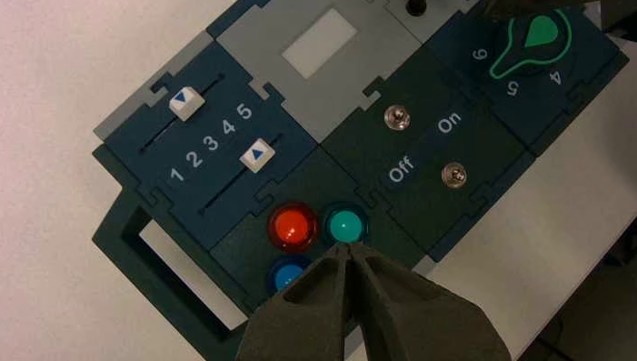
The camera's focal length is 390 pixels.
Locate any push buttons and estimate the distance from the camera (inches). Write None for anything that's not in the picture.
column 345, row 224, 10 inches

Find a knob and give the pixel. Write None for anything that's not in the picture.
column 534, row 41

Give the 3D distance separating the spot at column 260, row 156 and the spot at column 323, row 196.
~2 inches.

